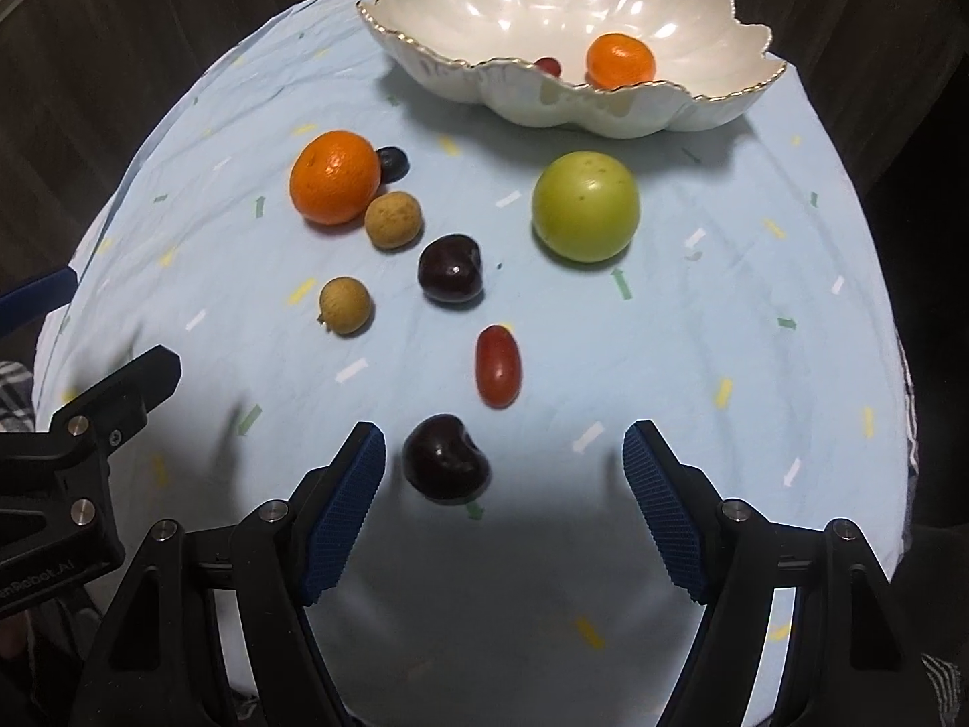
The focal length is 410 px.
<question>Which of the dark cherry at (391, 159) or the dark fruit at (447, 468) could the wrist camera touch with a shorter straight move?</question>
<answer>the dark fruit</answer>
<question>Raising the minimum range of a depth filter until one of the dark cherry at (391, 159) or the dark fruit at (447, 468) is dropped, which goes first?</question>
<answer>the dark fruit</answer>
